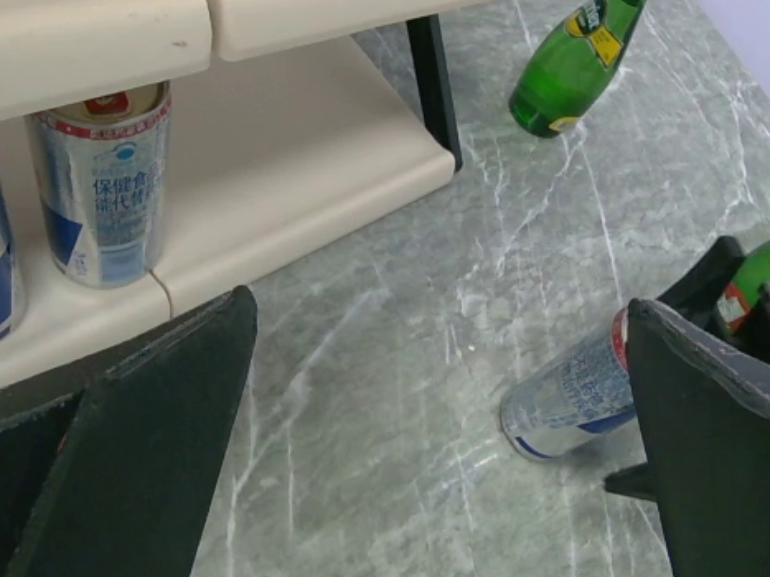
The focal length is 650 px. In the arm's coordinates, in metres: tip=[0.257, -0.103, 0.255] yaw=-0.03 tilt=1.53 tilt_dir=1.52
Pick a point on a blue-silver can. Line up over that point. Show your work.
Blue-silver can: at (574, 401)
Going straight down, the gripper lands at: (254, 530)
Offset right in the picture ≈ 0.147 m
Offset up in the picture ≈ 0.067 m
Picture right, in the arm's axes = (cos(yaw), sin(yaw)) = (cos(-0.03), sin(-0.03)) = (1.000, -0.030)
Picture up, in the arm's axes = (-sin(yaw), cos(yaw)) = (0.030, 1.000)
Move = offset right · picture right + offset up · picture up = 0.147 · (1.000, -0.030) + 0.067 · (0.030, 1.000) = (0.149, 0.063) m
Goal = tip + move = (0.257, -0.103) + (0.149, 0.063) = (0.406, -0.040) m
Distance to move = √(0.149² + 0.063²) = 0.162 m
Already lined up (within 0.02 m)? 0.162 ≥ 0.02, so no
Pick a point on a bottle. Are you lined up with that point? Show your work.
Bottle: at (574, 63)
Going straight down, the gripper lands at: (254, 530)
Offset right in the picture ≈ 0.168 m
Offset up in the picture ≈ 0.356 m
Picture right, in the arm's axes = (cos(yaw), sin(yaw)) = (cos(-0.03), sin(-0.03)) = (1.000, -0.030)
Picture up, in the arm's axes = (-sin(yaw), cos(yaw)) = (0.030, 1.000)
Move = offset right · picture right + offset up · picture up = 0.168 · (1.000, -0.030) + 0.356 · (0.030, 1.000) = (0.179, 0.351) m
Goal = tip + move = (0.257, -0.103) + (0.179, 0.351) = (0.436, 0.248) m
Distance to move = √(0.179² + 0.351²) = 0.394 m
Lined up (within 0.02 m)? 0.394 ≥ 0.02, so no
